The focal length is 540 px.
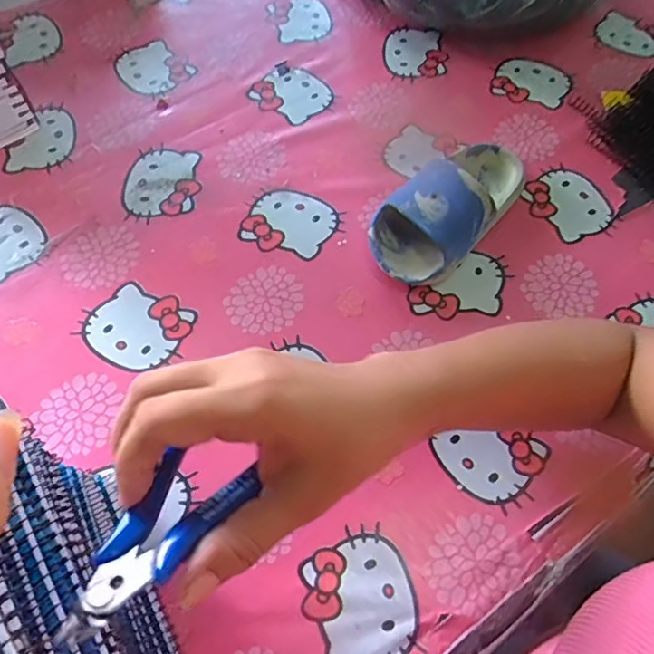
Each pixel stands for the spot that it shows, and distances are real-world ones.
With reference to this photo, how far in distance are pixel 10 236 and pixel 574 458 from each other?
0.510 m

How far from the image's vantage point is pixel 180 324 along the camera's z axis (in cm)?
45.0

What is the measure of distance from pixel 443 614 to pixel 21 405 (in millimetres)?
344

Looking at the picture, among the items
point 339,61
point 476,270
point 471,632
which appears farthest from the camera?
point 339,61

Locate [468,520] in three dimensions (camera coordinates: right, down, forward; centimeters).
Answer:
(10.1, 13.7, 38.4)

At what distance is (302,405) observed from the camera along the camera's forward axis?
0.704ft

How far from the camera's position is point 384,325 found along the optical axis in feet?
1.492

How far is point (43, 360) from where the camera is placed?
17.15 inches

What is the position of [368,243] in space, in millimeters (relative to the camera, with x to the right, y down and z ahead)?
(37, -74, 480)

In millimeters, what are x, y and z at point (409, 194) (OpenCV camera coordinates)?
(71, -114, 465)

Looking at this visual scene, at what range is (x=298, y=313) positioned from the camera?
1.506 ft

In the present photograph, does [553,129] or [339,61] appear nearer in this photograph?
[553,129]

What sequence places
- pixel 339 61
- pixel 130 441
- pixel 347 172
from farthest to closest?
pixel 339 61 > pixel 347 172 > pixel 130 441

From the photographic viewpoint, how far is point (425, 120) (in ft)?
1.857

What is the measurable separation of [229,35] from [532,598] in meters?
0.627

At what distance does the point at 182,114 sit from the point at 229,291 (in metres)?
0.220

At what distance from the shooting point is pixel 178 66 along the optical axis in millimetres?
591

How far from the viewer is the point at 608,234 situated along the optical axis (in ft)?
1.634

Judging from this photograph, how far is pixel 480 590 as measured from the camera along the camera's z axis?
36.5cm

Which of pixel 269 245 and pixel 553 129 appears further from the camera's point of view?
pixel 553 129

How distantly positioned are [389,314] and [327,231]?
4.00 inches

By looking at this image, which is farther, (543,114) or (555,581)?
(543,114)

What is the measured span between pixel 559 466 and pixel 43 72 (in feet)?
2.096
